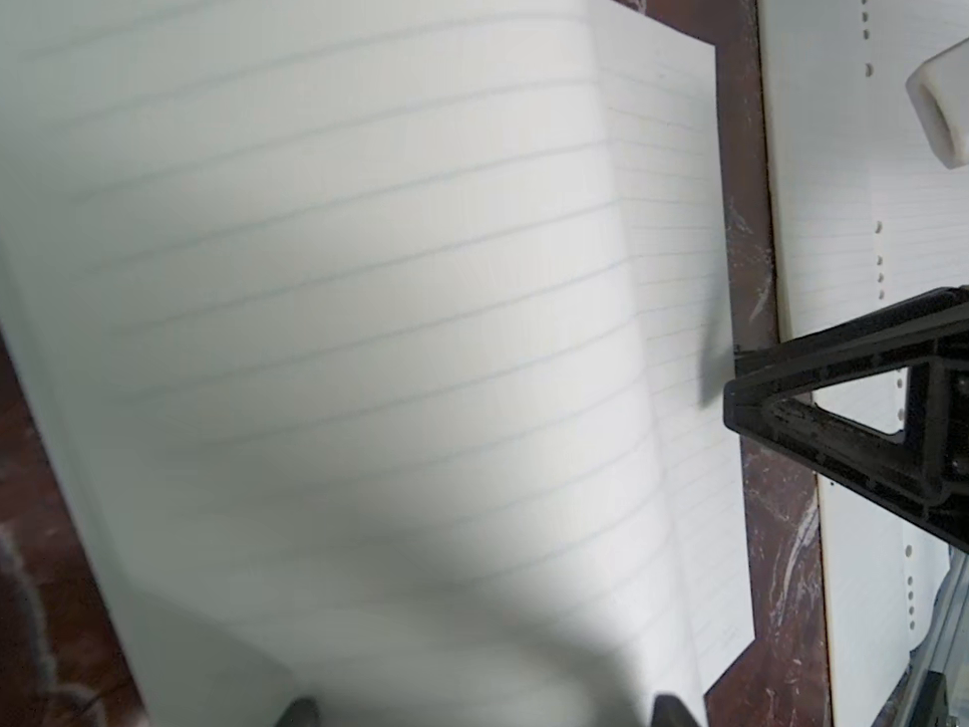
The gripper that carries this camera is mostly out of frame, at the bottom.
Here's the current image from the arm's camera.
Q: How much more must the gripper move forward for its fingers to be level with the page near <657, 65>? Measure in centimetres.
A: approx. 17.3 cm
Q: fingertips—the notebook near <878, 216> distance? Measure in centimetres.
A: approx. 40.8 cm
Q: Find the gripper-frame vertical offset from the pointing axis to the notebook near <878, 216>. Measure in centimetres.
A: 3.2 cm down
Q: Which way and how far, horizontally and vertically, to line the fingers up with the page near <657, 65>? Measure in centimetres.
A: 5.7 cm to the right; 6.4 cm up
